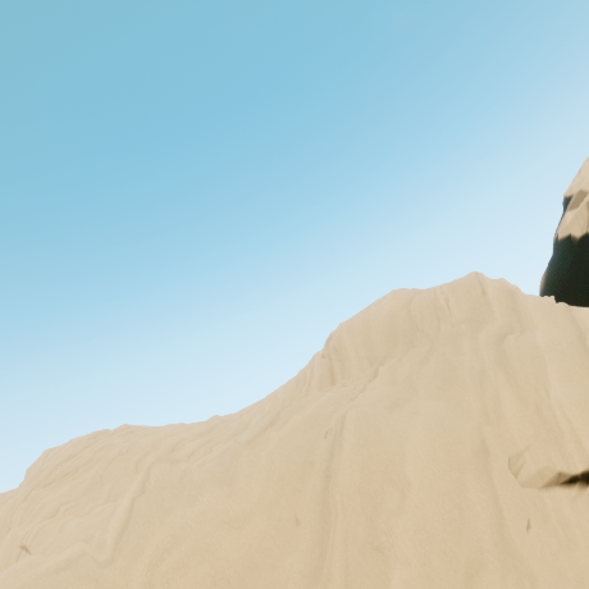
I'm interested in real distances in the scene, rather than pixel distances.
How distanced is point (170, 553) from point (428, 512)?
499 cm

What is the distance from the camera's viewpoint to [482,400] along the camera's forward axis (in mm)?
10788

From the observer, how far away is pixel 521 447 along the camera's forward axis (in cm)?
982

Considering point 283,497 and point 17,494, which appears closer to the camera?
point 283,497

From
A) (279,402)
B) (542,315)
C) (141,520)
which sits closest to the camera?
(141,520)

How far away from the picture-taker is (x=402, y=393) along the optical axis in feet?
38.3

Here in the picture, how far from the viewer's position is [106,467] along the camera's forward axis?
15.9 m

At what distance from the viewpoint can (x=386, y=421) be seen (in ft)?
31.0

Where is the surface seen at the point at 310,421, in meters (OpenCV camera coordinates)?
(0.48, 3.54, 11.09)

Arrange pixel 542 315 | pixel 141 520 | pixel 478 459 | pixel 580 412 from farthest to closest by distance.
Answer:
pixel 542 315
pixel 580 412
pixel 478 459
pixel 141 520

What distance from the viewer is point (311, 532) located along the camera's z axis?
319 inches

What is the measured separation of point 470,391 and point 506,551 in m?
4.45

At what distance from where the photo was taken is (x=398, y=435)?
29.7ft

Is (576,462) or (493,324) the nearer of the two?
(576,462)

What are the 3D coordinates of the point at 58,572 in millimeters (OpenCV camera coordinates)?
(-3830, 4580, 6825)

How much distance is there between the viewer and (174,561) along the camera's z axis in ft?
24.4

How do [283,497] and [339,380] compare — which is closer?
[283,497]

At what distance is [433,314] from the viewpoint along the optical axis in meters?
14.8

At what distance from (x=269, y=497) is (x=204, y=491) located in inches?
57.4

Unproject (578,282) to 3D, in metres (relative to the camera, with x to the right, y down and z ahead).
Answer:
(12.54, -0.51, 17.03)

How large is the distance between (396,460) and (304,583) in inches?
117

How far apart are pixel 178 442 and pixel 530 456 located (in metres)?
12.3

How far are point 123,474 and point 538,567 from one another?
13.8 m
